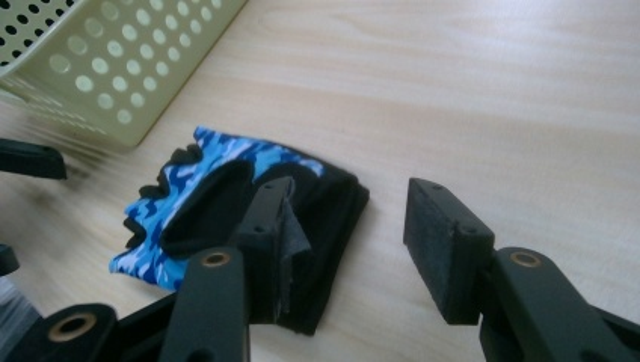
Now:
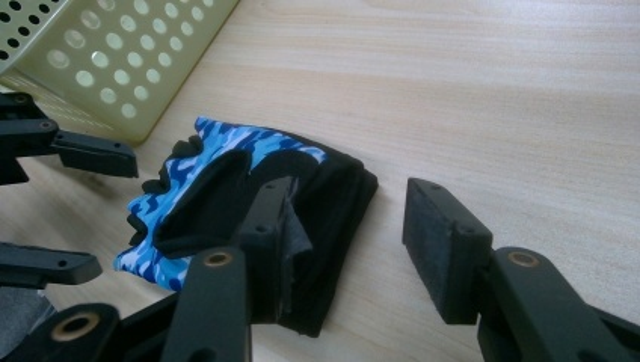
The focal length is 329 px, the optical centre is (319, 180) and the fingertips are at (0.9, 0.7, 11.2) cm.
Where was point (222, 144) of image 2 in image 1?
[222, 153]
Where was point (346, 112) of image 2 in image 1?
[339, 129]
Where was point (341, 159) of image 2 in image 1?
[338, 173]
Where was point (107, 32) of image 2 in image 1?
[109, 40]
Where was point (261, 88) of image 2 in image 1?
[257, 101]
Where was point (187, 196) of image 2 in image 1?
[189, 202]
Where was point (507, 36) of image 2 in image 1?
[485, 70]
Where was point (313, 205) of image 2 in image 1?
[310, 216]
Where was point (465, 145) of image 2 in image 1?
[447, 164]
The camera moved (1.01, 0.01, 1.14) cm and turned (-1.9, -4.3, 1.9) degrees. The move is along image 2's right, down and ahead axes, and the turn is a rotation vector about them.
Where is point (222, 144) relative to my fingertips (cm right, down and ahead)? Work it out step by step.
Same point in image 1: (222, 153)
Lens distortion: small
Without the rotation = (222, 153) rotated by (1.9, 4.3, -1.9) degrees = (247, 145)
Disparity in x = 247 - 222 = 25 px
Pixels from centre = 247 - 319 = -72 px
Depth = (focal length * move right - pixels from centre * move ahead) / disparity = (329 * 1.01 - (-72) * 1.14) / 25 = (332.29 - (-82.08)) / 25 = 414.37 / 25 = 16.6 cm
Right of the camera = (x - centre x) * depth / focal length = (222 - 319) * 16.6 / 329 = -4.9 cm
Down from the camera = (y - centre y) * depth / focal length = (144 - 180) * 16.6 / 329 = -1.8 cm
Offset = (right, down, depth) - fingertips = (-4.9, -1.8, 16.6) - (0.9, 0.7, 11.2) = (-5.8, -2.5, 5.4) cm
Between the fingers? no
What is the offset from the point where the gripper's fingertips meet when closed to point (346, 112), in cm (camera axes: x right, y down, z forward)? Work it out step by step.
Same point in image 1: (339, 129)
Lens distortion: small
Without the rotation = (339, 129) rotated by (1.9, 4.3, -1.9) degrees = (362, 116)
Disparity in x = 362 - 346 = 16 px
Pixels from centre = 362 - 319 = 43 px
Depth = (focal length * move right - pixels from centre * move ahead) / disparity = (329 * 1.01 - 43 * 1.14) / 16 = (332.29 - 49.02) / 16 = 283.27 / 16 = 17.7 cm
Right of the camera = (x - centre x) * depth / focal length = (346 - 319) * 17.7 / 329 = 1.5 cm
Down from the camera = (y - centre y) * depth / focal length = (112 - 180) * 17.7 / 329 = -3.7 cm
Offset = (right, down, depth) - fingertips = (1.5, -3.7, 17.7) - (0.9, 0.7, 11.2) = (0.6, -4.4, 6.5) cm
Between the fingers? no
